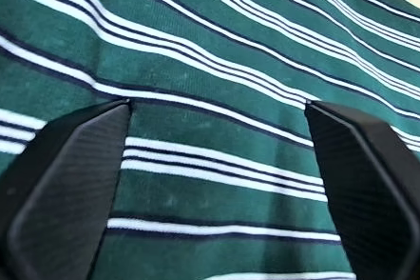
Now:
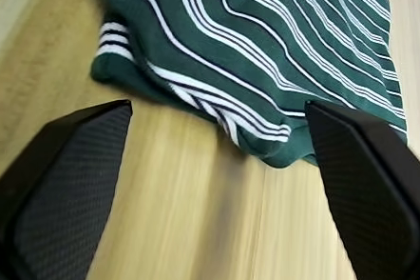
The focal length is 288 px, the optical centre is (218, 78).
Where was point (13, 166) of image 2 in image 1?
on the gripper
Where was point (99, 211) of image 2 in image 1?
on the gripper
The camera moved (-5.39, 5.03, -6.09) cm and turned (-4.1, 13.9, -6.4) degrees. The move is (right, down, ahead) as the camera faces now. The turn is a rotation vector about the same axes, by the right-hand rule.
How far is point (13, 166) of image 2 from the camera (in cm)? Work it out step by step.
Match in image 1: it moves with the camera, so can't triangulate
Depth by eye ≈ 5.9 cm
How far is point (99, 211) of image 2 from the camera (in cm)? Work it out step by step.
Match in image 1: it moves with the camera, so can't triangulate
Depth by eye ≈ 7.9 cm
